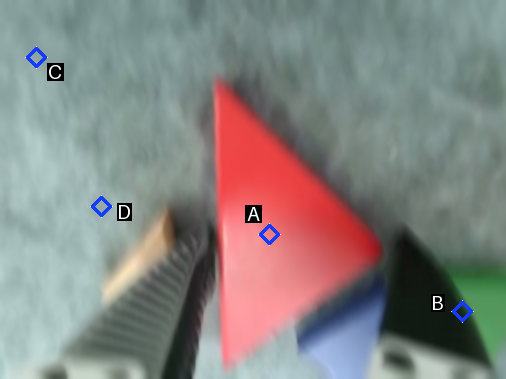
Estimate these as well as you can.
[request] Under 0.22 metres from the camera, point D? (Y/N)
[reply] Y
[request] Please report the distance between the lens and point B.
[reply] Around 0.087 metres
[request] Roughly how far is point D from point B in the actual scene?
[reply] Around 0.100 metres
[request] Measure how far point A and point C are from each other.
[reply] Around 0.077 metres
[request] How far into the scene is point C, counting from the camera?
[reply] Around 0.096 metres
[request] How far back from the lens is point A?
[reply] Around 0.111 metres
